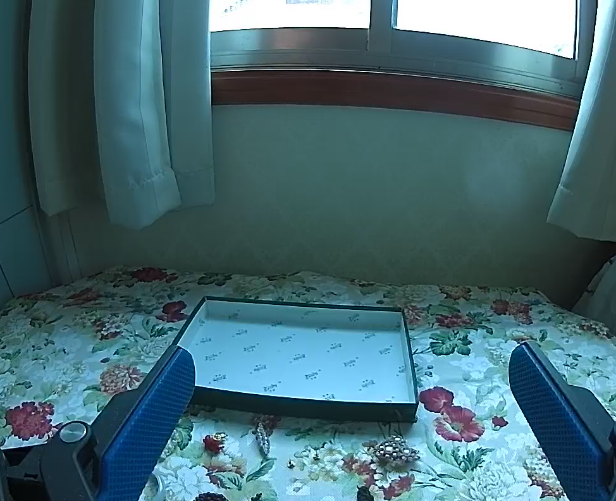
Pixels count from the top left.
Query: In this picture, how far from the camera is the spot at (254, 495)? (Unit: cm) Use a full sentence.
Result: The spot at (254, 495) sits 34.1 centimeters from the camera.
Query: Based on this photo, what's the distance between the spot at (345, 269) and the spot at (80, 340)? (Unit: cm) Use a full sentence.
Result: The distance of the spot at (345, 269) from the spot at (80, 340) is about 56.8 centimeters.
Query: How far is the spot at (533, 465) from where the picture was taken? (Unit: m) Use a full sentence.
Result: From the viewpoint of this photo, the spot at (533, 465) is 0.339 meters away.
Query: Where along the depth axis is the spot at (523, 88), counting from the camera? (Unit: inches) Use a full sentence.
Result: The spot at (523, 88) has a depth from the camera of 26.8 inches.
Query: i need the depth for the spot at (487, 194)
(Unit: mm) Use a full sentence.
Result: The spot at (487, 194) appears at a camera distance of 761 millimeters.
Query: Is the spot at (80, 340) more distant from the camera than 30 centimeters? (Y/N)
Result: Y.
